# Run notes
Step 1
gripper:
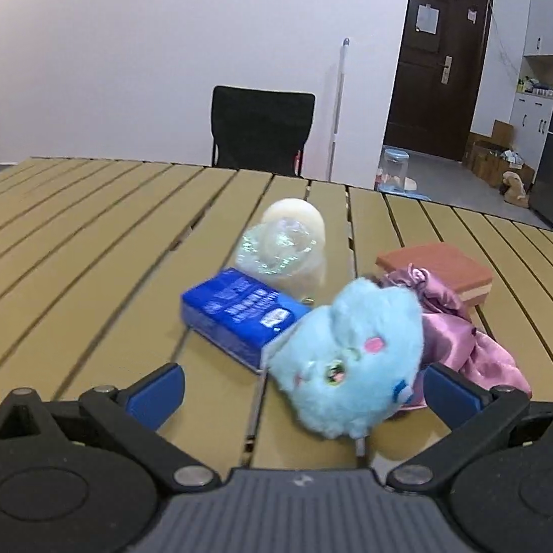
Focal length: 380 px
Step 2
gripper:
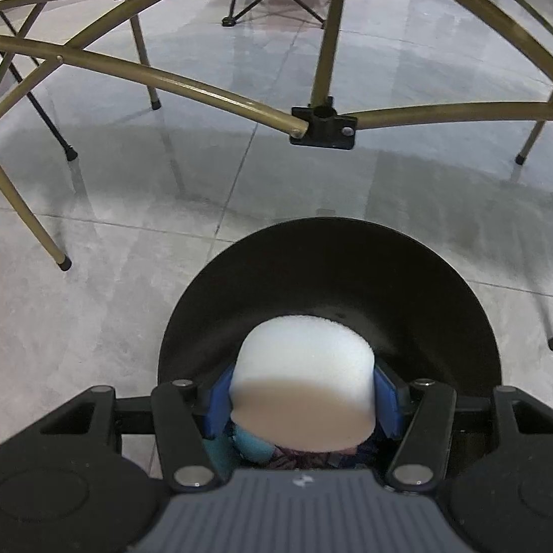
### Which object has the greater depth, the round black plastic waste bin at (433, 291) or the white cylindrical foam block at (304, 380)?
The round black plastic waste bin is further away.

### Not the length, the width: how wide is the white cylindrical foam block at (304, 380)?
About 0.050 m, judging by the image.

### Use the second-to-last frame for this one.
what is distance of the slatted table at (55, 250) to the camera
The depth is 0.314 m.

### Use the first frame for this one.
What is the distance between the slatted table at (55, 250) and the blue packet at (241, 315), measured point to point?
They're about 0.231 m apart.

